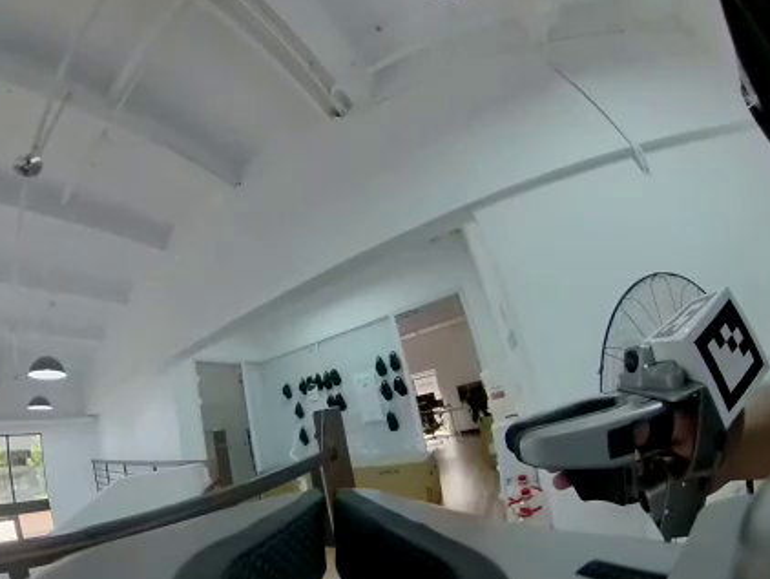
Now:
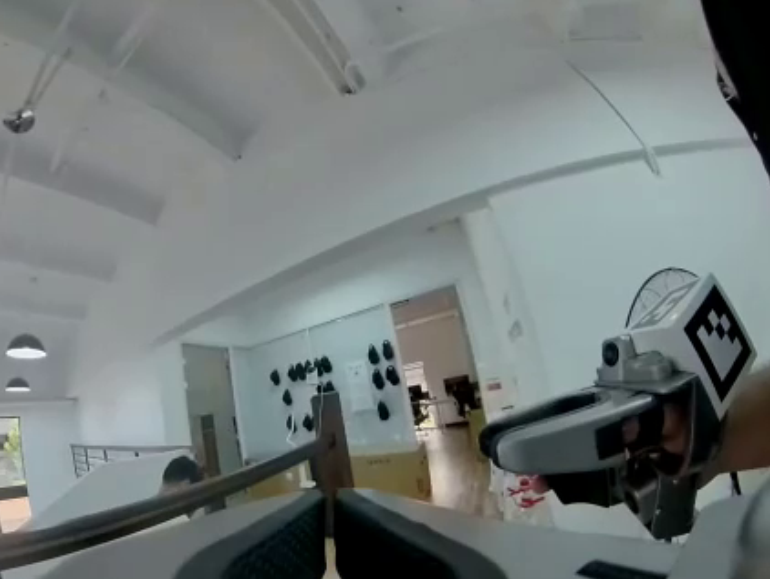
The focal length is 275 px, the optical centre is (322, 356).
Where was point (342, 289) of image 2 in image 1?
[348, 303]
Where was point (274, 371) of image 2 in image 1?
[286, 385]
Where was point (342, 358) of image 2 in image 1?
[350, 371]
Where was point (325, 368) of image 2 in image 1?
[335, 380]
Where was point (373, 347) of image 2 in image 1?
[380, 359]
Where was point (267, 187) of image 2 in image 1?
[266, 212]
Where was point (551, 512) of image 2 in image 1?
[552, 517]
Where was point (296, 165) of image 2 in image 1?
[292, 190]
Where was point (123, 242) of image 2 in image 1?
[136, 266]
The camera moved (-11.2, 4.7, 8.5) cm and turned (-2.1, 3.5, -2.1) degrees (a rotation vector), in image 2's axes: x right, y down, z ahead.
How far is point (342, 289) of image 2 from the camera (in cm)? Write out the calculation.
Match in image 1: (348, 303)
Lens distortion: small
Without the rotation = (348, 303) rotated by (2.1, -3.5, 2.1) degrees = (333, 293)
Disparity in x = 333 − 342 = -9 px, too small to triangulate
Depth by eye ≈ 378.1 cm
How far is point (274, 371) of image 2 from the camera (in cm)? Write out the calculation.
Match in image 1: (286, 385)
Lens distortion: small
Without the rotation = (286, 385) rotated by (2.1, -3.5, 2.1) degrees = (268, 373)
Disparity in x = 268 − 274 = -6 px, too small to triangulate
Depth by eye ≈ 424.0 cm
